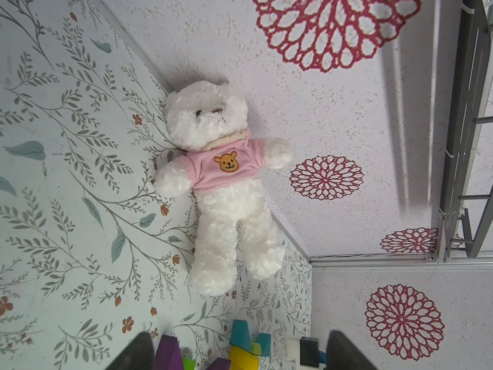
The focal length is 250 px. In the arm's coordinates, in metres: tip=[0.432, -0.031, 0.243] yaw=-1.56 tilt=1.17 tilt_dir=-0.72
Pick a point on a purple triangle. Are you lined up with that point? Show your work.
Purple triangle: at (168, 365)
Where the gripper would land if it went straight down: (244, 342)
Gap right in the picture ≈ 0.158 m, ignoring height (the point only appears left of the landing spot because of the viewpoint)
Gap up in the picture ≈ -0.075 m
Picture right, in the arm's axes = (cos(yaw), sin(yaw)) = (cos(-1.56), sin(-1.56)) = (0.011, -1.000)
Picture up, in the arm's axes = (-sin(yaw), cos(yaw)) = (1.000, 0.011)
Move = gap right · picture right + gap up · picture up = 0.158 · (0.011, -1.000) + (-0.075) · (1.000, 0.011) = (-0.073, -0.159) m
Target = tip + move = (0.432, -0.031) + (-0.073, -0.159) = (0.359, -0.190) m
Length of the move = √((-0.073)² + (-0.159)²) = 0.175 m
Lined up (within 0.02 m)? 0.175 ≥ 0.02, so no
